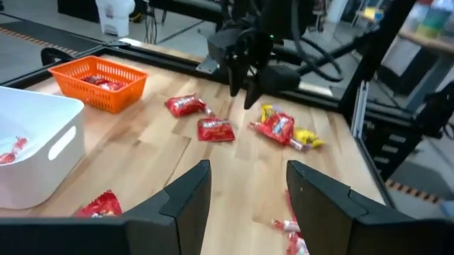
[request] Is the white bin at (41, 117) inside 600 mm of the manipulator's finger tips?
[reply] yes
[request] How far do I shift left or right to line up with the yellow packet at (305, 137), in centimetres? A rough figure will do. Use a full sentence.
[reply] Compared with the fingertips, the yellow packet at (305, 137) sits off to the side by 15 cm to the right.
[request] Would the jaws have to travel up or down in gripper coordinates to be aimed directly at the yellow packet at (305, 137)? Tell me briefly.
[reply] Move the gripper down.
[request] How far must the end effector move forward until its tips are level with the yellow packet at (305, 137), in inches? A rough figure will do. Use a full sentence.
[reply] In the gripper's forward direction, the gap from the tips to the yellow packet at (305, 137) measures 14 in.
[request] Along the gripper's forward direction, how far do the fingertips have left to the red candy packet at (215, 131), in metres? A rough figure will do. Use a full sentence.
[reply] To be level with the red candy packet at (215, 131), the gripper must still advance 0.33 m.
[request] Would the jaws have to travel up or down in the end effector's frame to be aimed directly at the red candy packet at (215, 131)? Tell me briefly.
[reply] It's down.
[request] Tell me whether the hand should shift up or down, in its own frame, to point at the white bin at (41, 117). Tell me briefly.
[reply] Move the gripper down.
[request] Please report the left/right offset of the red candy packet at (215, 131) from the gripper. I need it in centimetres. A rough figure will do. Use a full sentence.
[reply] I need to move sideways to line up with the red candy packet at (215, 131), and the move is 4 cm to the left.
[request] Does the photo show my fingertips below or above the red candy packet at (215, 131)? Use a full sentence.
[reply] In the photo, the fingertips are below the red candy packet at (215, 131).
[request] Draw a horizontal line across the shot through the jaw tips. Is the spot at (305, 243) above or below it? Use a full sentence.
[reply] In the shot, the spot at (305, 243) is below the jaw tips.
